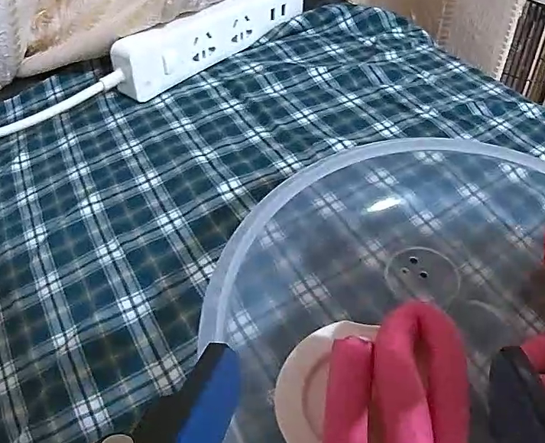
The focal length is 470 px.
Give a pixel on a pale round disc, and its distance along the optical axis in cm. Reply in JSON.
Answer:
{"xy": [303, 399], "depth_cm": 16.0}

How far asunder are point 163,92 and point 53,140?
0.091 metres

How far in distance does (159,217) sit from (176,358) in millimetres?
87

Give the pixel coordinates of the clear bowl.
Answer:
[514, 161]

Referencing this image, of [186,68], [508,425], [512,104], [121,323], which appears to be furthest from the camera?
[186,68]

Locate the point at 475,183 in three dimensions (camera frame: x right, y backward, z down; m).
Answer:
(0.119, -0.260, -0.023)

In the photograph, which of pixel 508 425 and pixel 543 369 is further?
pixel 543 369

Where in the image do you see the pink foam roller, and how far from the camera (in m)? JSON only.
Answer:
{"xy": [407, 414], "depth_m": 0.134}

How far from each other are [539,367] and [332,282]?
10.3 centimetres

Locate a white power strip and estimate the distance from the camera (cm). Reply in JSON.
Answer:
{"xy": [208, 47], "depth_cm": 35.8}

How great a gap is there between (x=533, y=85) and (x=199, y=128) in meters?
0.521

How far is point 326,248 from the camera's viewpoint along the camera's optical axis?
0.235 m

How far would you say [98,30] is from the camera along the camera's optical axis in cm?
33.4

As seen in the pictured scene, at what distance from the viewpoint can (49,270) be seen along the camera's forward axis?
0.770 ft

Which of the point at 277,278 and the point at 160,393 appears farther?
the point at 277,278

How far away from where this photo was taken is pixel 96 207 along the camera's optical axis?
10.39 inches

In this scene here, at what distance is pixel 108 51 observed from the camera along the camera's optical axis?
34.4 cm

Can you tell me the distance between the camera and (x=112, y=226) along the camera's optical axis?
25.4 centimetres

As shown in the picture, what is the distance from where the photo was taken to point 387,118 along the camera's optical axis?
12.24 inches

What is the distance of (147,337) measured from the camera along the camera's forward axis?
0.206m

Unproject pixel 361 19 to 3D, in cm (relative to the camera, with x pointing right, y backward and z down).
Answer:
(7.9, -41.1, -19.2)
